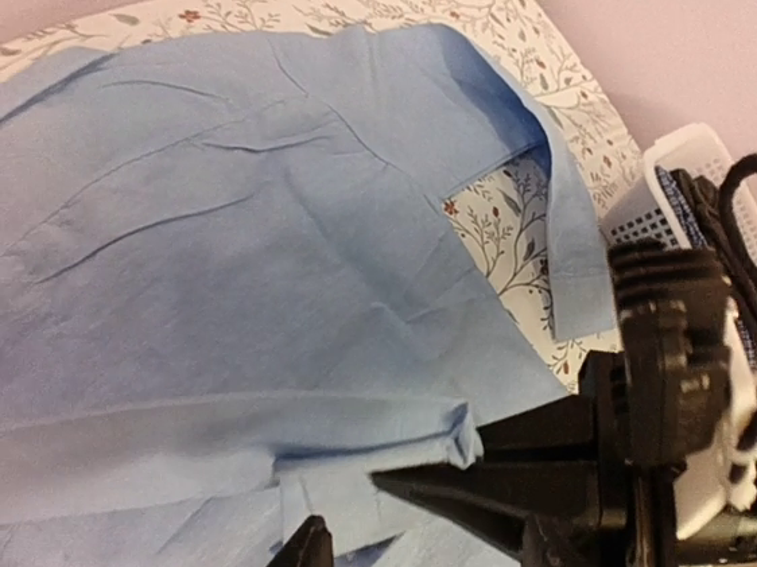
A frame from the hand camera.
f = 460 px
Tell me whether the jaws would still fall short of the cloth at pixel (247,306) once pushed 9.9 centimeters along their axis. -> Yes
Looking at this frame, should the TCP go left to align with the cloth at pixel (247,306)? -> Yes
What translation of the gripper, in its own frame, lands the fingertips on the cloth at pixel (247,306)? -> Left by 11.6 centimeters, down by 3.4 centimeters, forward by 18.8 centimeters
